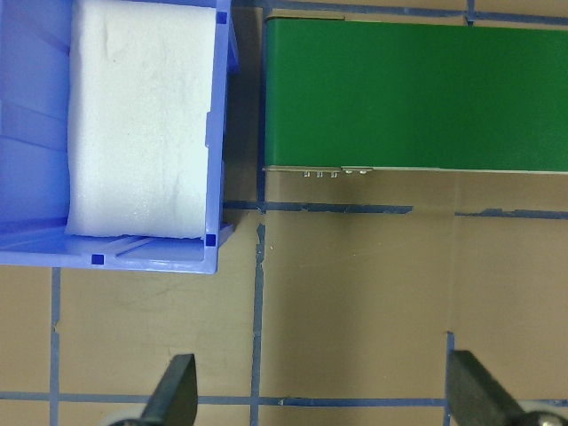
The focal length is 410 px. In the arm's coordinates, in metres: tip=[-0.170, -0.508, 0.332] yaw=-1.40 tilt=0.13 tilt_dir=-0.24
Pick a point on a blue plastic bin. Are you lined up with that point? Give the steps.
Blue plastic bin: at (36, 26)
Where the gripper would land: (284, 264)
Gap right in the picture ≈ -0.236 m
Gap up in the picture ≈ 0.244 m
Picture right, in the arm's axes = (cos(yaw), sin(yaw)) = (cos(-1.40), sin(-1.40)) = (0.170, -0.985)
Picture up, in the arm's axes = (-sin(yaw), cos(yaw)) = (0.985, 0.170)
Move = gap right × picture right + gap up × picture up = -0.236 × (0.170, -0.985) + 0.244 × (0.985, 0.170) = (0.200, 0.274) m
New position = tip + move = (-0.170, -0.508) + (0.200, 0.274) = (0.030, -0.234) m
Length of the move = √(0.200² + 0.274²) = 0.339 m
Lined up (within 0.02 m)? 0.339 ≥ 0.02, so no
